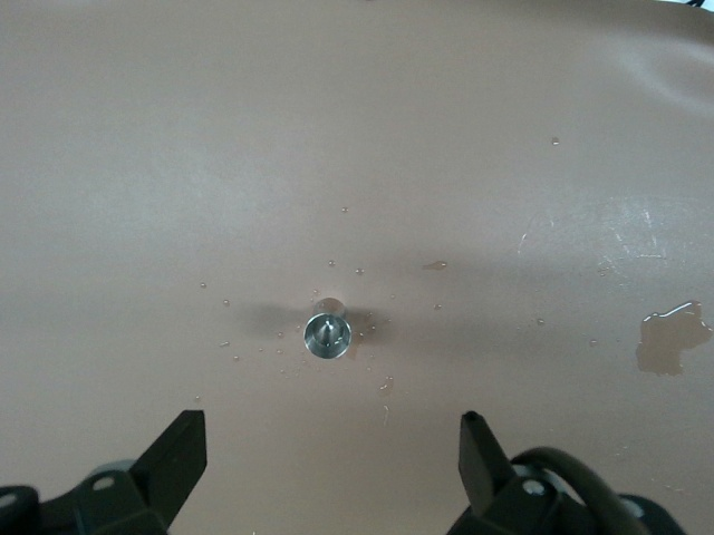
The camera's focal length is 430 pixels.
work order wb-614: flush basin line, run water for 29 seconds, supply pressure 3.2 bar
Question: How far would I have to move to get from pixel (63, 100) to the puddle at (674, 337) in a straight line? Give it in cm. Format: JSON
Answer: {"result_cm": 84}

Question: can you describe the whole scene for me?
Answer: the camera looks down at a smooth, pale beige-grey surface that resembles a basin, with a small round shiny metal piece near the middle. water droplets are scattered around, and there's a bigger patch of water on the right. two black gripper fingers reach in from the bottom edge.

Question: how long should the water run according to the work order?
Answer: the water should run for 29 seconds.

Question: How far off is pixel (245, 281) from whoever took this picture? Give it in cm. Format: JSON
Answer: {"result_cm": 54}

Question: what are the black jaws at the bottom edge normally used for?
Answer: gripping and holding things

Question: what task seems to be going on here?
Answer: it's not certain, but the gripper looks like it may be moving toward the round metal piece on the wet surface.

